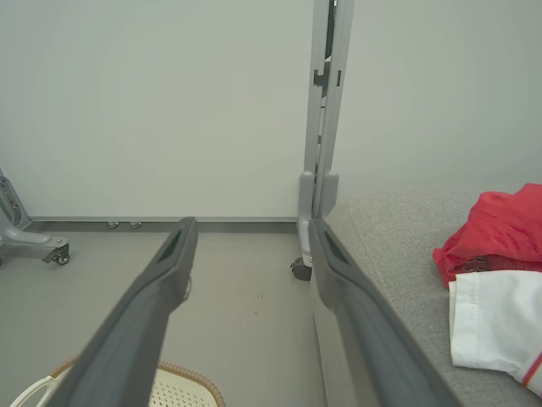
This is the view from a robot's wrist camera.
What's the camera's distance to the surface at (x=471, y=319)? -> Somewhere near 9.6 in.
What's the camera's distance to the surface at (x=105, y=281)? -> Somewhere near 30.4 in.
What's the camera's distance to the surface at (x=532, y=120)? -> Somewhere near 30.0 in.
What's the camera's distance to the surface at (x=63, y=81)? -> Somewhere near 27.5 in.
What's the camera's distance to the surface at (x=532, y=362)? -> Somewhere near 8.0 in.
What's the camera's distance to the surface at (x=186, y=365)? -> Somewhere near 22.5 in.
